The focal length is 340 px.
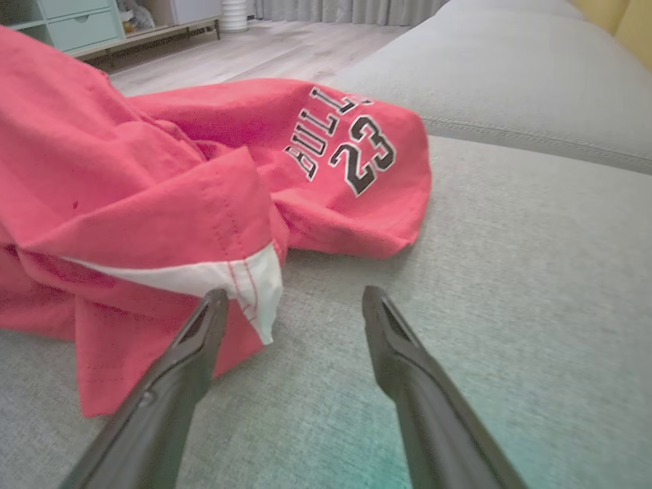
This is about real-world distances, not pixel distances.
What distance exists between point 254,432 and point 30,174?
12.9cm

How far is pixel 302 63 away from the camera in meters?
2.133

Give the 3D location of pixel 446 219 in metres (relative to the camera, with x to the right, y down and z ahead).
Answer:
(0.070, -0.014, 0.206)

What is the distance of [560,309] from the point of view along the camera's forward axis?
0.515ft

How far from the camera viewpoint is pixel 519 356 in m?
0.138

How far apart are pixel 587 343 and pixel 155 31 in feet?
9.301

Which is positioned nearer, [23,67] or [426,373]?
[426,373]

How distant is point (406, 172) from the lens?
19.5 centimetres

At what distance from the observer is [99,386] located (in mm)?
112

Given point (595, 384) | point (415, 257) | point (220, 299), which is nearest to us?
point (220, 299)

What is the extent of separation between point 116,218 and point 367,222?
119 millimetres

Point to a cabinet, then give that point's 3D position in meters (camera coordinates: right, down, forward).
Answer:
(79, 24), at (-1.331, -1.202, 1.718)

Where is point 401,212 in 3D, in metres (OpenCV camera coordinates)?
(0.039, -0.016, 0.184)

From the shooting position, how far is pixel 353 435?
0.368ft

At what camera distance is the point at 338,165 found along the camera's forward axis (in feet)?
0.599

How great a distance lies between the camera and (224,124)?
186 mm

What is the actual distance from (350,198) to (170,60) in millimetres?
2634

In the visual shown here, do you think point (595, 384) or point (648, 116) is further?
point (648, 116)
